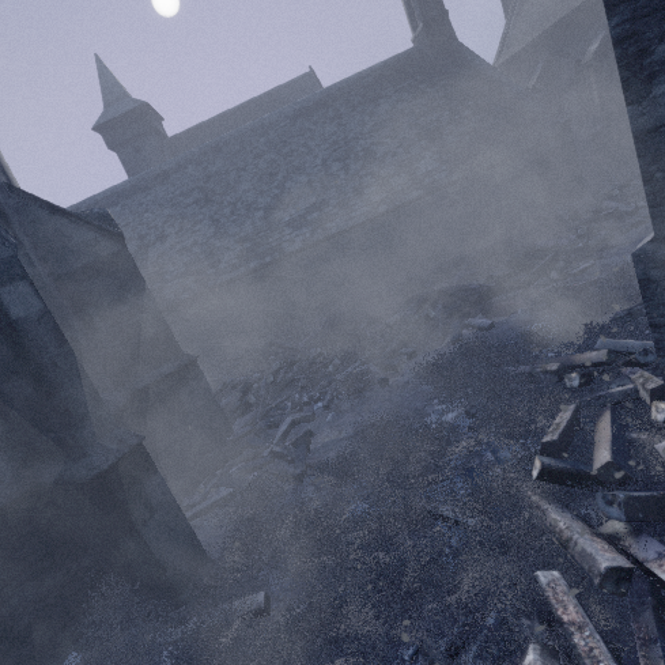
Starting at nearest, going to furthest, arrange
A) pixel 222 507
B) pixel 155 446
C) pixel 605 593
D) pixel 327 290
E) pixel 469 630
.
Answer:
1. pixel 605 593
2. pixel 469 630
3. pixel 222 507
4. pixel 155 446
5. pixel 327 290

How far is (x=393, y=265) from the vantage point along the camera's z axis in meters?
17.7

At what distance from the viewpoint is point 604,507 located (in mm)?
3724

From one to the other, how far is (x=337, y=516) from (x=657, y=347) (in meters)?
4.09

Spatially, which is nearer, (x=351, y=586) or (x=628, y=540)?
(x=628, y=540)

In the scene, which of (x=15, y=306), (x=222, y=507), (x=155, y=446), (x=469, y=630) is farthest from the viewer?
(x=155, y=446)

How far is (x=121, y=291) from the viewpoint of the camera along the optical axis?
764cm

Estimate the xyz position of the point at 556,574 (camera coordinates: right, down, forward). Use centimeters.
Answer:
(186, 202, 367)

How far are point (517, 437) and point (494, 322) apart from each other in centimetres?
470

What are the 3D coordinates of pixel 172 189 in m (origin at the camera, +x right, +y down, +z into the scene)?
(-7.80, -6.90, 20.89)

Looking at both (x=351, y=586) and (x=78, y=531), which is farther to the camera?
(x=78, y=531)

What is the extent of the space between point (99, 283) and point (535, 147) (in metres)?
16.4

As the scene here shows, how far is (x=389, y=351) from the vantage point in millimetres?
10200

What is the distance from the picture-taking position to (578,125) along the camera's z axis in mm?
22202

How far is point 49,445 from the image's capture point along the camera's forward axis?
4.80 meters

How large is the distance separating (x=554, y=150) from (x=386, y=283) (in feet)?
26.0

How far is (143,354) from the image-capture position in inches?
309

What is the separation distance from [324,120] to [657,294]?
19119 millimetres

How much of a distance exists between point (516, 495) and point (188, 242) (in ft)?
55.7

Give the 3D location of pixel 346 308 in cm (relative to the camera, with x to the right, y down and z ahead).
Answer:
(45, -86, 1542)

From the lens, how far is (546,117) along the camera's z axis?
17143mm

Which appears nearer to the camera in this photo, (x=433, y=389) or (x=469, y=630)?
(x=469, y=630)

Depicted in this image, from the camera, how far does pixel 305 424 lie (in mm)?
9051
